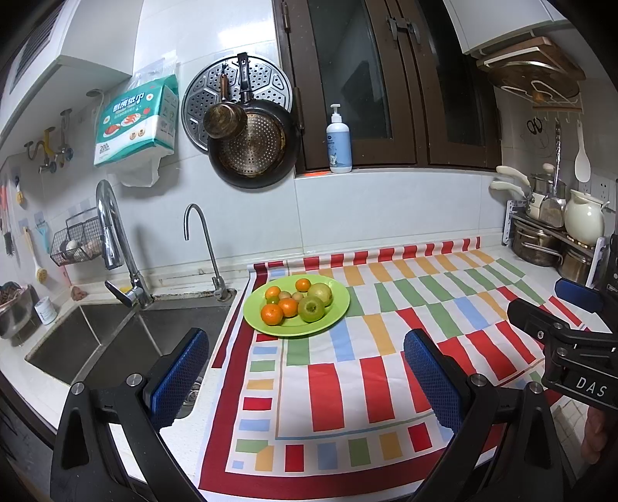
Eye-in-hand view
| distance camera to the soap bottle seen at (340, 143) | 54.6 cm. |
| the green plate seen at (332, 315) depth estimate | 43.6 cm. |
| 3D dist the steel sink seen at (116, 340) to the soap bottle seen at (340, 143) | 78.2 cm. |
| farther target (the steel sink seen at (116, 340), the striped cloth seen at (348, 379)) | The steel sink. |
